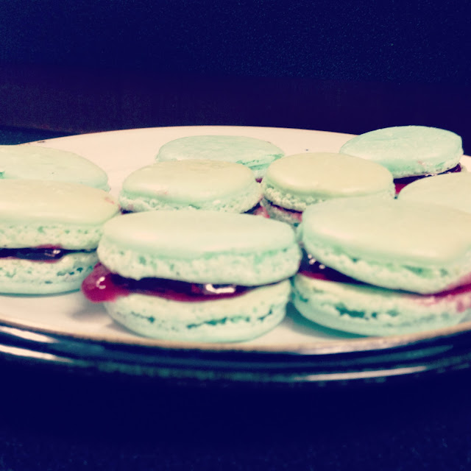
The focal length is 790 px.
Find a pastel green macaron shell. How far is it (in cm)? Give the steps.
Pixel: (199, 246)
Edge pixels: (101, 242), (299, 252)
Size in the image = sqrt((299 - 101)^2 + (252 - 242)^2) = 198 px
Actual size ≈ 4.5 cm
Distance from the camera = focal length * actual size / size in the image = 790 * 4.5 / 198 = 18.0 cm
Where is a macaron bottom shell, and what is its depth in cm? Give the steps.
Pixel: (204, 315)
Edge pixels: (112, 318), (285, 310)
Size in the image = sqrt((285 - 112)^2 + (318 - 310)^2) = 173 px
Actual size ≈ 3.9 cm
Distance from the camera = focal length * actual size / size in the image = 790 * 3.9 / 173 = 17.8 cm
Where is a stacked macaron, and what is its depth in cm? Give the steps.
Pixel: (194, 274)
Edge pixels: (88, 276), (293, 274)
Size in the image = sqrt((293 - 88)^2 + (276 - 274)^2) = 205 px
Actual size ≈ 4.6 cm
Distance from the camera = focal length * actual size / size in the image = 790 * 4.6 / 205 = 17.7 cm
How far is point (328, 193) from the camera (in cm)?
22.5
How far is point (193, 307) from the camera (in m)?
0.177
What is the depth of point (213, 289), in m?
0.178
